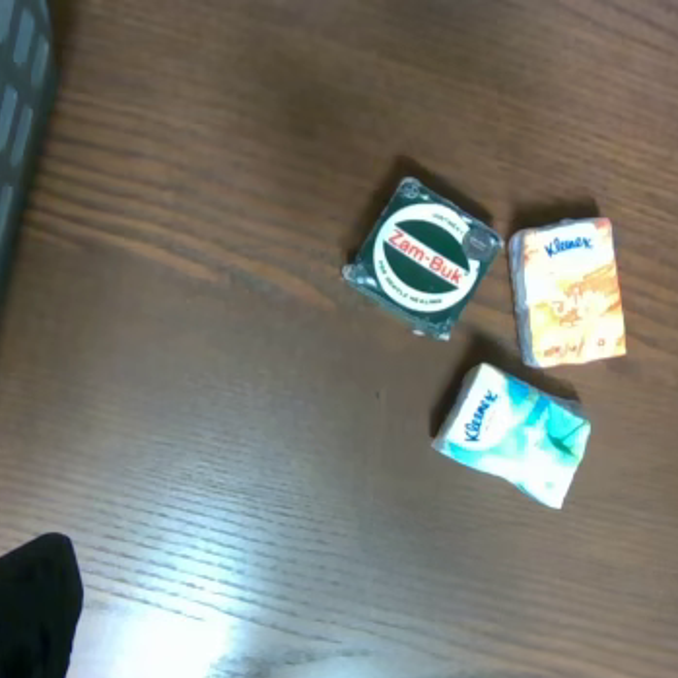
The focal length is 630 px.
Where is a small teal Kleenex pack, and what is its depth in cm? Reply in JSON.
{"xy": [513, 434], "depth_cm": 32.2}
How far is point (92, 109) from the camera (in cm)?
32.4
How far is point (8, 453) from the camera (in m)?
0.320
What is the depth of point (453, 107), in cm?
35.0
